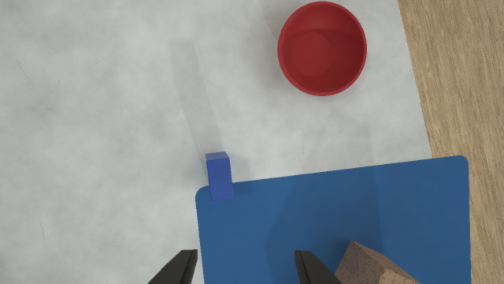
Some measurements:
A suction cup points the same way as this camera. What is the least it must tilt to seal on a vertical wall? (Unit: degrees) 80
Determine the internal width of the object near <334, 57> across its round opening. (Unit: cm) 8.7
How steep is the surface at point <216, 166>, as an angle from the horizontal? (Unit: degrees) 0
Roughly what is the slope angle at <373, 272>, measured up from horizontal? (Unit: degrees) 90
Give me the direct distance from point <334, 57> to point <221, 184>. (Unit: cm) 18.6
